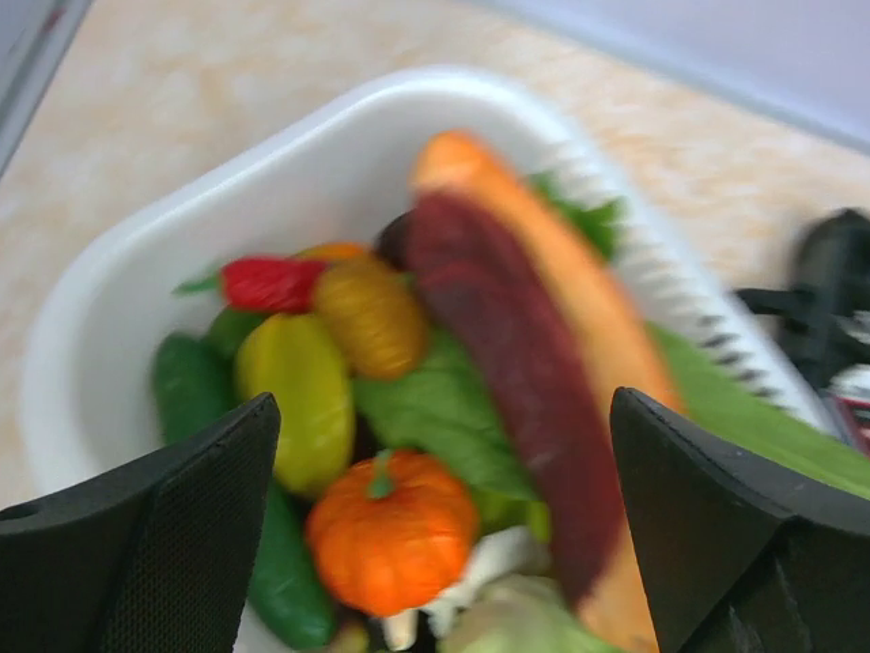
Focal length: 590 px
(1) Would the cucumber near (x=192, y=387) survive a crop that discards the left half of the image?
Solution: No.
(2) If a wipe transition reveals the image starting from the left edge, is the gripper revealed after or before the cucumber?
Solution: After.
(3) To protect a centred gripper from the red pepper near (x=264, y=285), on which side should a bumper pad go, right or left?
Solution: Left.
